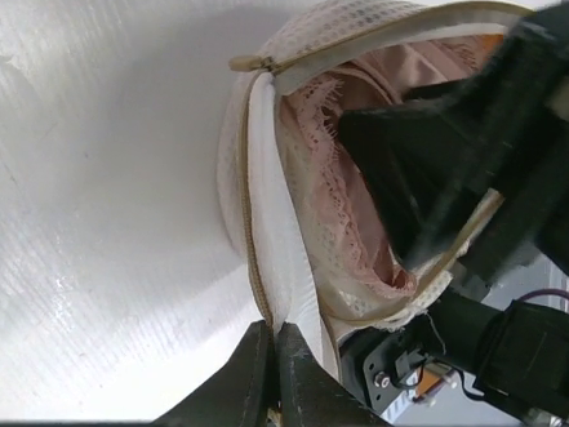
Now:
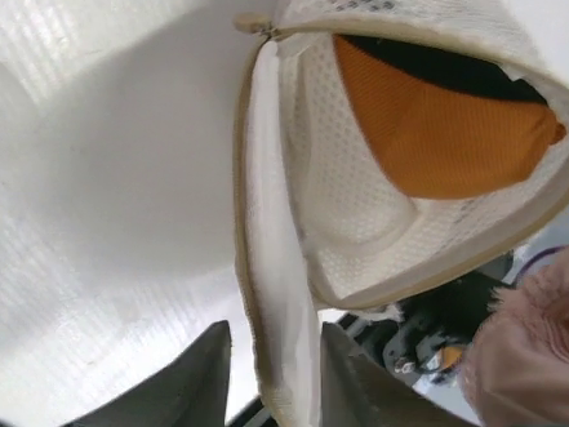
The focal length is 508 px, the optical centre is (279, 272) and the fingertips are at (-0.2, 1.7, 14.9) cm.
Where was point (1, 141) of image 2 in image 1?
[13, 140]
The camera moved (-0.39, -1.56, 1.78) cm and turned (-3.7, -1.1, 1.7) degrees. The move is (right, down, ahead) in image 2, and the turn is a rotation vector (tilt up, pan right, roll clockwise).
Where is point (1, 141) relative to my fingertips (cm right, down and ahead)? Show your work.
Same point in image 1: (13, 140)
Lens distortion: small
With the camera's turn undone = (13, 140) rotated by (3.7, 1.1, -1.7) degrees = (16, 114)
Shift in y = 114 - 141 = -27 px
Pixels from centre = 114 - 272 = -158 px
Depth = (focal length × move down - pixels from centre × move ahead) / shift = (508 × (-1.56) - (-158) × 1.78) / (-27) = (-792.48 - (-281.24)) / (-27) = -511.24 / (-27) = 18.9 cm
Right of the camera = (x - centre x) × depth / focal length = (1 - 279) × 18.9 / 508 = -10.3 cm
Down from the camera = (y - centre y) × depth / focal length = (141 - 272) × 18.9 / 508 = -4.9 cm
Offset = (right, down, depth) - fingertips = (-10.3, -4.9, 18.9) - (-0.2, 1.7, 14.9) = (-10.1, -6.6, 4.0) cm
Between the fingers? no
